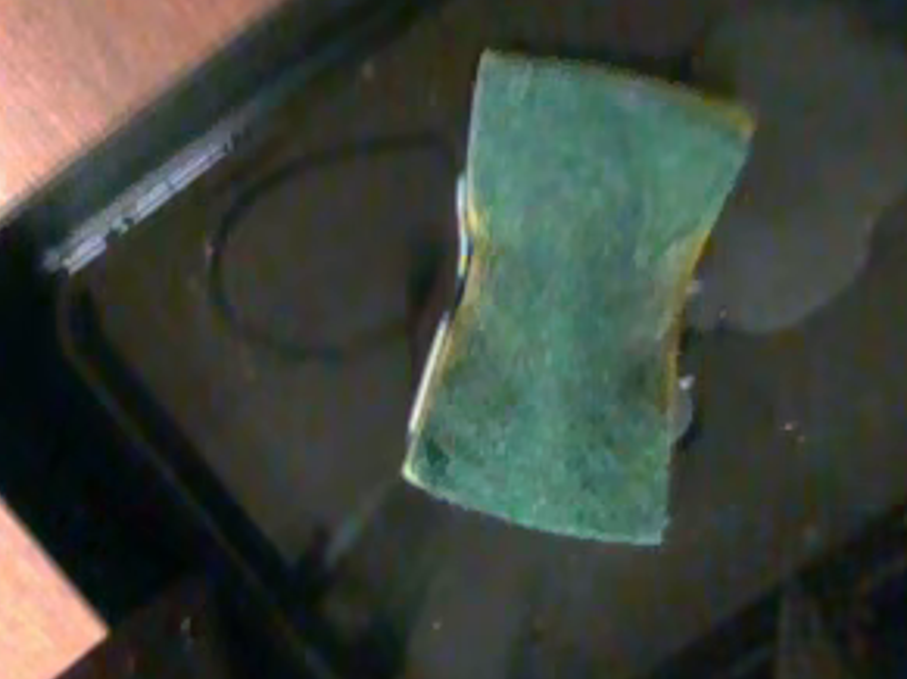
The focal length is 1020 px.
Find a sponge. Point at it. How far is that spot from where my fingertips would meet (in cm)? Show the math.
Where the fingertips would meet: at (498, 627), depth ≈ 9.5 cm
Sponge: at (606, 160), depth ≈ 19.2 cm
Ahead = object depth - fingertip depth = 19.2 - 9.5 = 9.7 cm
Right of the fingertips ≈ 1.9 cm
Down from the fingertips ≈ -5.4 cm
Total distance = √(ahead² + right² + down²) = √(9.7² + 1.9² + (-5.4)²) = 11.3 cm
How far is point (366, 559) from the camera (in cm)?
23.6
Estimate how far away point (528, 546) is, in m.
0.235
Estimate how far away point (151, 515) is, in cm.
23.1
